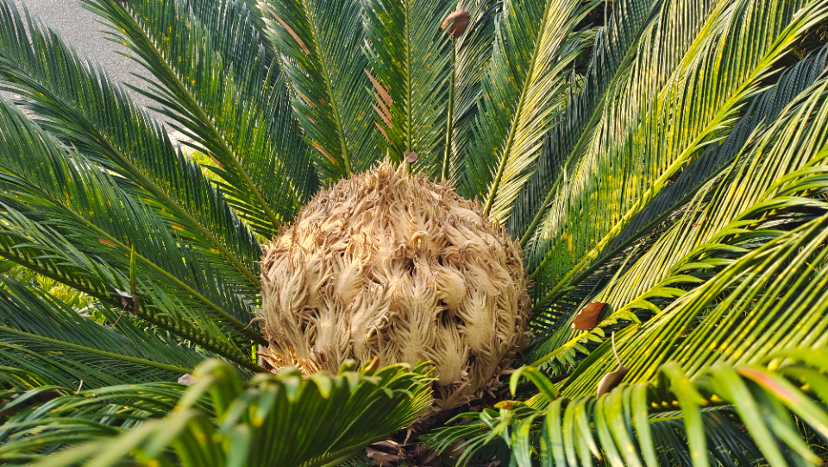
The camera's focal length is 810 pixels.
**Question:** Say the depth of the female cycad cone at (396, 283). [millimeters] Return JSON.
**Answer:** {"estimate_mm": 1047}

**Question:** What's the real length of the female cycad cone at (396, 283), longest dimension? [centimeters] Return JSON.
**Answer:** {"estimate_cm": 36.0}

